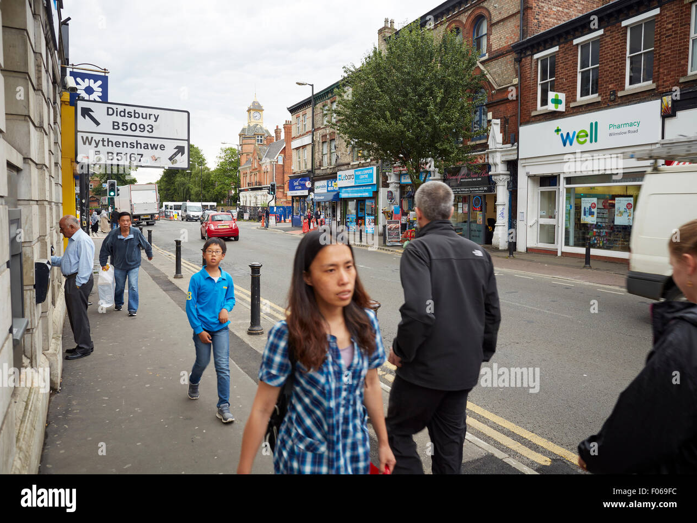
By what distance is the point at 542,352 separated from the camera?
6526 millimetres

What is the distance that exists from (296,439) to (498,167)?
20.4m

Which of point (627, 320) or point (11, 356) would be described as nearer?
point (11, 356)

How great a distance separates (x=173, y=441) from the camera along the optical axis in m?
4.00

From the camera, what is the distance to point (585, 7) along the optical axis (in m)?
21.3

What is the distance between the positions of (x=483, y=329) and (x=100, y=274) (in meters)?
7.72

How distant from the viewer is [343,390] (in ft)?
7.00

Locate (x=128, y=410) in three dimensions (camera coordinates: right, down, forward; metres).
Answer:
(-2.02, 1.36, 4.61)

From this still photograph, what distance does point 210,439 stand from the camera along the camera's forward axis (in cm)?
407

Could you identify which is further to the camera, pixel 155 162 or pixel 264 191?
pixel 264 191

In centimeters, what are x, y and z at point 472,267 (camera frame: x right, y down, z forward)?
(71, 4, 289)

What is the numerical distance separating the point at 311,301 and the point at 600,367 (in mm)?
4940

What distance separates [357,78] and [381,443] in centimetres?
2133

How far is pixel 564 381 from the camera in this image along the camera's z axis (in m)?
5.45

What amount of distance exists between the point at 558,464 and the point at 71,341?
637 cm

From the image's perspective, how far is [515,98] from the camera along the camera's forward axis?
20323 mm

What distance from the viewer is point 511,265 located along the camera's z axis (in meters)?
16.2

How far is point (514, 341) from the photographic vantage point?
7089 millimetres

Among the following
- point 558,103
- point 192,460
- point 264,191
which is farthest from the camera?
point 264,191

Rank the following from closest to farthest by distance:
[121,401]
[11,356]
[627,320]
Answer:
[11,356], [121,401], [627,320]

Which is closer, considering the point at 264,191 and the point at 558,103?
the point at 558,103

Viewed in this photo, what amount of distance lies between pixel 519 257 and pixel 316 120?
92.2ft

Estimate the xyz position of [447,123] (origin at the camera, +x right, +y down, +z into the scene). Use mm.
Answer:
(3923, -5421, 19763)
